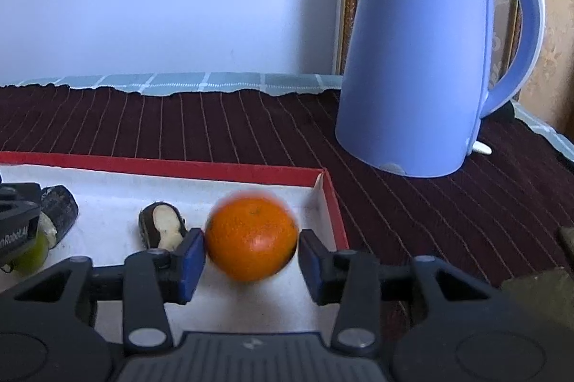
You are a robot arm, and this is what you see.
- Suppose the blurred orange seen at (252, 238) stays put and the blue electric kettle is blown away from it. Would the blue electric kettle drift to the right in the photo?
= yes
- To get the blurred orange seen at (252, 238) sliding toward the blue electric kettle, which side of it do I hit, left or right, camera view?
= left
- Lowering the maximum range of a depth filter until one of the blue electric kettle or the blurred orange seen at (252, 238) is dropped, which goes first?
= the blue electric kettle
